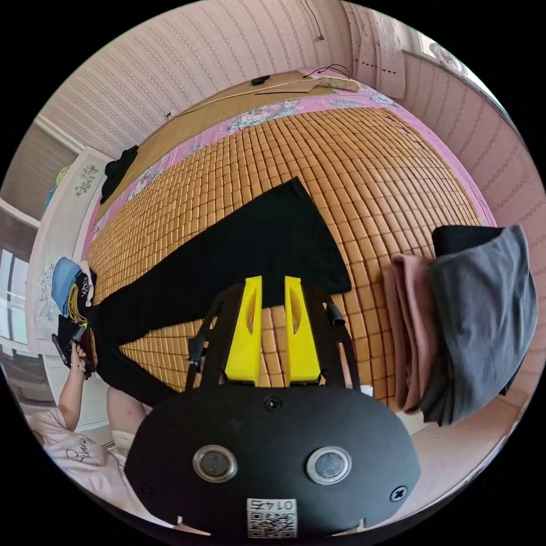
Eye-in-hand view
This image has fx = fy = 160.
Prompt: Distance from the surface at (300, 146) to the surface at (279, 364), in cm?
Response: roughly 46.0 cm

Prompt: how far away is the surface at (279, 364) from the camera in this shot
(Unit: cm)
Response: The surface at (279, 364) sits about 22.7 cm away.

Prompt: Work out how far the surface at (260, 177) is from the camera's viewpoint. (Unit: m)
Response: The camera is 0.312 m from the surface at (260, 177).

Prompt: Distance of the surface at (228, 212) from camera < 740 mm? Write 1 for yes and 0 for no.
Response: 1

